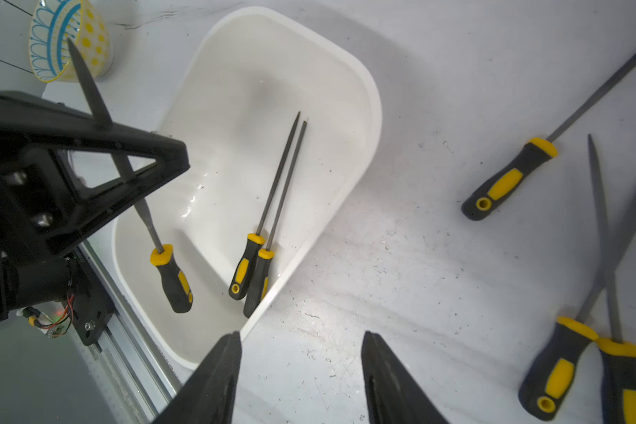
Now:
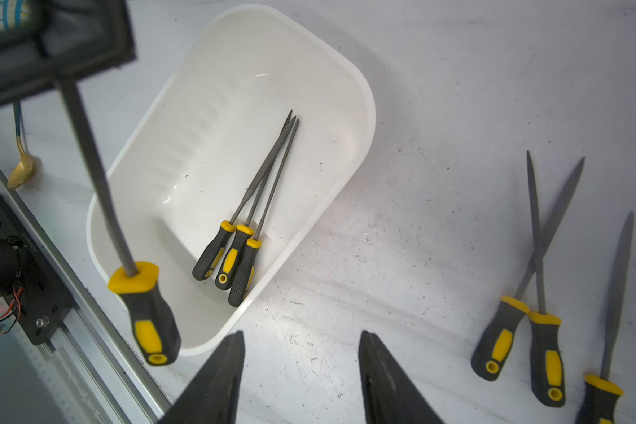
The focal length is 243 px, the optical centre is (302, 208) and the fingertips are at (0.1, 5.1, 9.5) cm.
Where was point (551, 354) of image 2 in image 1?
[631, 394]
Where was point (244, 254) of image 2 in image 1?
[256, 265]
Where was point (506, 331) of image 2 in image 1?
[565, 361]
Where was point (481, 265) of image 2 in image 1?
[528, 277]
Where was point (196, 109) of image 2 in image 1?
[205, 121]
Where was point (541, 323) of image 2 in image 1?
[615, 355]
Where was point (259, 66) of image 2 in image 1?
[260, 71]
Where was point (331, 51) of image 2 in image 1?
[328, 46]
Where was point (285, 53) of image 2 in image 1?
[286, 54]
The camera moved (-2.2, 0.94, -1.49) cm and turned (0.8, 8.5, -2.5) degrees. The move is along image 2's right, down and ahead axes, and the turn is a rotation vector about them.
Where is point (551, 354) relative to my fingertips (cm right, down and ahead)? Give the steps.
Same point in image 1: (631, 394)
Lens distortion: small
Without the rotation = (631, 394) rotated by (-0.8, -8.5, 2.5) degrees = (541, 381)
Parallax in y = 381 - 354 = 27 px
Pixels from centre = 381 - 208 = 173 px
Depth = (focal length * move down - pixels from centre * move ahead) / parallax = (243 * 0.94 - 173 * (-1.49)) / 27 = (228.42 - (-257.77)) / 27 = 486.19 / 27 = 18.0 cm
Right of the camera: about 18.6 cm
Down from the camera: about 10.1 cm
From the fingertips = (right, down, depth) - fingertips = (18.6, 10.1, 18.0) - (0.1, 5.1, 9.5) = (18.5, 5.0, 8.5) cm
Between the fingers? no
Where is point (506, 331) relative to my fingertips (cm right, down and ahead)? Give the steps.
Same point in image 1: (565, 361)
Lens distortion: small
Without the rotation = (565, 361) rotated by (-0.8, -8.5, 2.5) degrees = (493, 355)
Parallax in y = 355 - 331 = 24 px
Pixels from centre = 355 - 208 = 147 px
Depth = (focal length * move down - pixels from centre * move ahead) / parallax = (243 * 0.94 - 147 * (-1.49)) / 24 = (228.42 - (-219.03)) / 24 = 447.45 / 24 = 18.6 cm
Right of the camera: about 15.7 cm
Down from the camera: about 8.8 cm
From the fingertips = (right, down, depth) - fingertips = (15.7, 8.8, 18.6) - (0.1, 5.1, 9.5) = (15.6, 3.7, 9.1) cm
Between the fingers? no
